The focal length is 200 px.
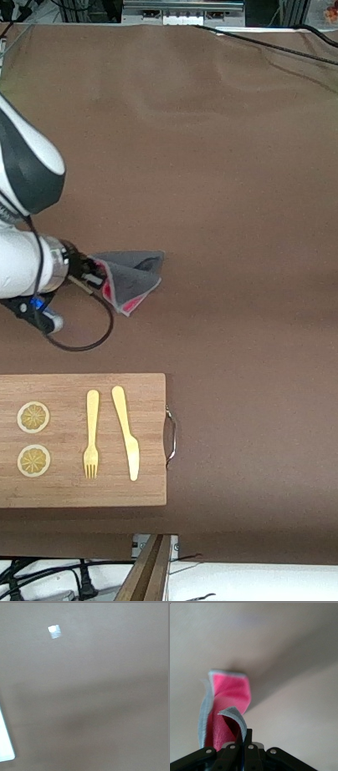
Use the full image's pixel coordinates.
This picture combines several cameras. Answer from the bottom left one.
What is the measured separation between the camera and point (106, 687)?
0.571 meters

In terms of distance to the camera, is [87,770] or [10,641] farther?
[87,770]

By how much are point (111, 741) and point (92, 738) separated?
0.202 ft

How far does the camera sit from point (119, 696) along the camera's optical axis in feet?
1.886

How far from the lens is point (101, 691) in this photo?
0.573 metres

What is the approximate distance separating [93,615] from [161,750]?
45.1 cm

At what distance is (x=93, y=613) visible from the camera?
53.5 centimetres

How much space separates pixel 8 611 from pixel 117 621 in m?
0.280

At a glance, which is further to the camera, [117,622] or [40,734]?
[40,734]

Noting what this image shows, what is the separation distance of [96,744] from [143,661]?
281mm

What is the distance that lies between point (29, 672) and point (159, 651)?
0.363 metres

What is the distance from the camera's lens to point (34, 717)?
58.8 centimetres

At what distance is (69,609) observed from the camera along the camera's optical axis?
53.4 cm

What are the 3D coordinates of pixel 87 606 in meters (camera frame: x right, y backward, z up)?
(0.011, -0.532, 0.208)

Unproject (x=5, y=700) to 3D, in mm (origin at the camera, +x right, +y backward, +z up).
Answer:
(-221, -580, -39)

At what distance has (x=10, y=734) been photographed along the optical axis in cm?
59.8

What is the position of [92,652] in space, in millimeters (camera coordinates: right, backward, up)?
(24, -553, 94)

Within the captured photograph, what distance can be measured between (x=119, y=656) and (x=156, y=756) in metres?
0.341

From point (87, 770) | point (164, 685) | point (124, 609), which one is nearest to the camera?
point (124, 609)

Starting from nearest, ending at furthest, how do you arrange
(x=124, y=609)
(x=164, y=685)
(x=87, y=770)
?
1. (x=124, y=609)
2. (x=164, y=685)
3. (x=87, y=770)

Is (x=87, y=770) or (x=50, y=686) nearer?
(x=50, y=686)

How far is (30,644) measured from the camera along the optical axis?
0.552 m
